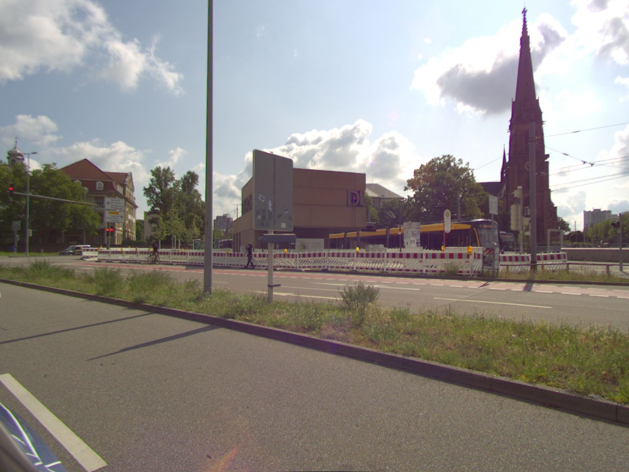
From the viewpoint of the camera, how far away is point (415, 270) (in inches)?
712

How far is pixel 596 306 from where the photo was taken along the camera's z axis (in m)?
9.05

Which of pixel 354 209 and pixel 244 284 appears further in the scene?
pixel 354 209

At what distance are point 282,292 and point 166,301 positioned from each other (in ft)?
14.4

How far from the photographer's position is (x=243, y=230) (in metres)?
41.5

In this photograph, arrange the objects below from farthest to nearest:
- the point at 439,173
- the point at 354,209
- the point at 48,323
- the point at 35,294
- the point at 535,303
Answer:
the point at 439,173 → the point at 354,209 → the point at 35,294 → the point at 535,303 → the point at 48,323

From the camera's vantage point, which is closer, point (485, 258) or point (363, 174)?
point (485, 258)

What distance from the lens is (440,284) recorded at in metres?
14.2

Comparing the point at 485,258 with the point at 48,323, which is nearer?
the point at 48,323

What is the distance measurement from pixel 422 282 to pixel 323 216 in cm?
1807

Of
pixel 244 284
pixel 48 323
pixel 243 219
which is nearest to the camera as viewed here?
pixel 48 323

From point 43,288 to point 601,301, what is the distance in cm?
1694

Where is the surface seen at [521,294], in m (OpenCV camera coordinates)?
(6.09, 1.67, 11.28)

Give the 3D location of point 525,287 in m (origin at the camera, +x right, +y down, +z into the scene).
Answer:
(7.13, 1.69, 12.92)

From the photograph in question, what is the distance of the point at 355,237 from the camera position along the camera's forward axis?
4566 cm

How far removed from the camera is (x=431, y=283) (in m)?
14.8

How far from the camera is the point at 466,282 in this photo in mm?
14899

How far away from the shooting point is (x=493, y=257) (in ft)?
52.5

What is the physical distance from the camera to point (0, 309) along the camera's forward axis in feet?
32.1

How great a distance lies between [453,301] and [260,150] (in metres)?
6.25

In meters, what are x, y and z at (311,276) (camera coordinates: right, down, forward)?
(-0.11, 1.95, 19.59)

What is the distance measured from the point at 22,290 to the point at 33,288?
302mm

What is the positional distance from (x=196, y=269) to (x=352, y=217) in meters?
13.5
